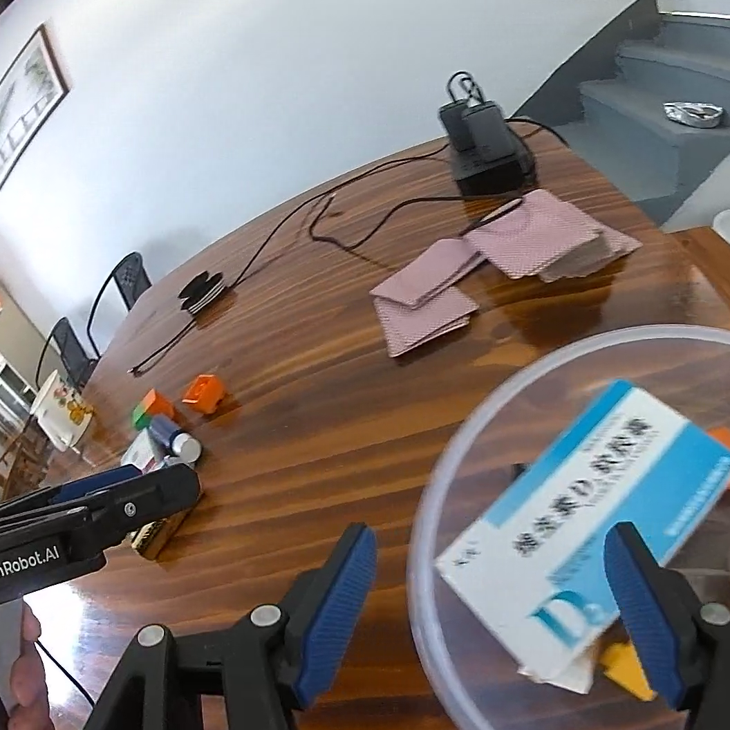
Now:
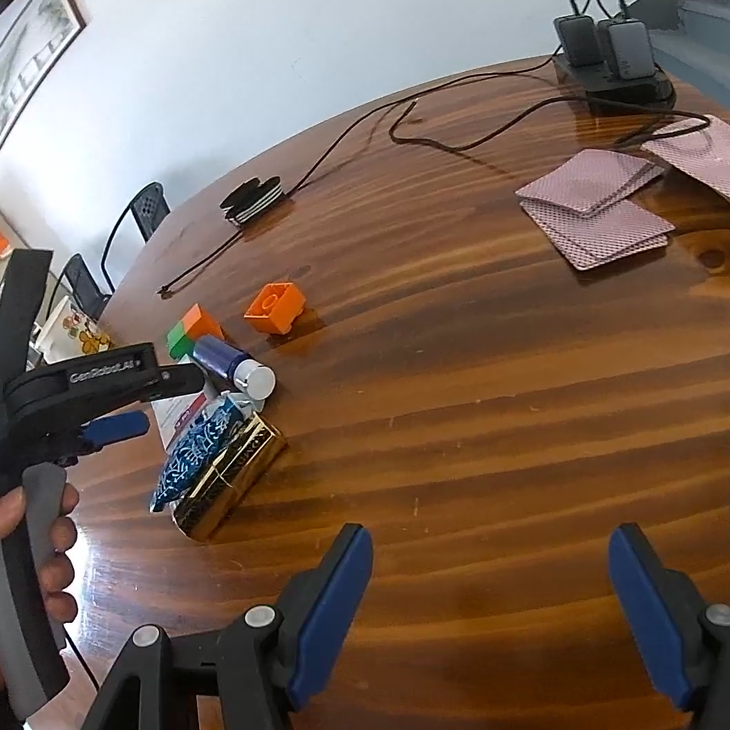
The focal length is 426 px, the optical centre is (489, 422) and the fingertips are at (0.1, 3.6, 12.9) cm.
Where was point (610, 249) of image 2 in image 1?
[419, 336]
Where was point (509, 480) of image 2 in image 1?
[317, 515]
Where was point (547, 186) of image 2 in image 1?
[393, 284]
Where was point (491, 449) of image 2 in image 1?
[312, 494]
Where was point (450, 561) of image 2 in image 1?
[276, 568]
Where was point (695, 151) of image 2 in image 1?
[512, 231]
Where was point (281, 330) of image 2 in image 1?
[207, 411]
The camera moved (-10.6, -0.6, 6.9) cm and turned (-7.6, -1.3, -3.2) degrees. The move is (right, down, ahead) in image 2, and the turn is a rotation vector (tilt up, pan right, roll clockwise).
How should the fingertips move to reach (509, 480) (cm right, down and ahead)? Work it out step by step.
Same point in image 1: (317, 515)
Lens distortion: too large to triangulate
Estimated depth ≈ 17.4 cm
Right of the camera = (x − centre x) × depth / focal length = (509 − 489) × 17.4 / 426 = 0.8 cm
Down from the camera = (y − centre y) × depth / focal length = (480 − 422) × 17.4 / 426 = 2.4 cm
Offset = (right, down, depth) − fingertips = (0.8, 2.4, 17.4) − (0.1, 3.6, 12.9) = (0.7, -1.2, 4.5) cm
If I closed now, would that point be between the fingertips? no
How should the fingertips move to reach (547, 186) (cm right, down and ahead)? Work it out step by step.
Same point in image 1: (393, 284)
Lens distortion: too large to triangulate
Estimated depth ≈ 26.4 cm
Right of the camera ≈ 4.0 cm
Down from the camera ≈ -16.5 cm
Offset = (right, down, depth) − fingertips = (4.0, -16.5, 26.4) − (0.1, 3.6, 12.9) = (3.9, -20.1, 13.5) cm
If I closed now, would that point be between the fingertips? no
